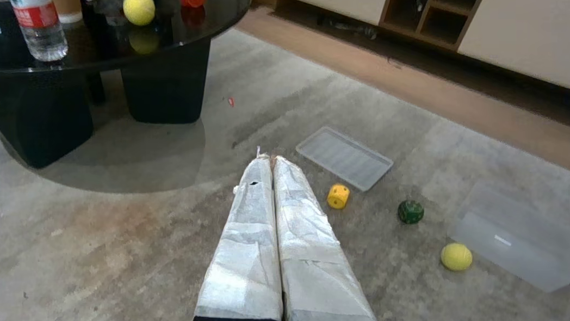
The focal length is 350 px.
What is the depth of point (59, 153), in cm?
107.7
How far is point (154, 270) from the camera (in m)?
0.832
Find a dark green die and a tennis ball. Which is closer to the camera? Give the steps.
Dark green die: pixel (409, 211), depth ≈ 92.9 cm
Tennis ball: pixel (139, 5), depth ≈ 71.8 cm
Compare the depths: 71.8 < 92.9
Closer: tennis ball
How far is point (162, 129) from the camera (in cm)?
121.2
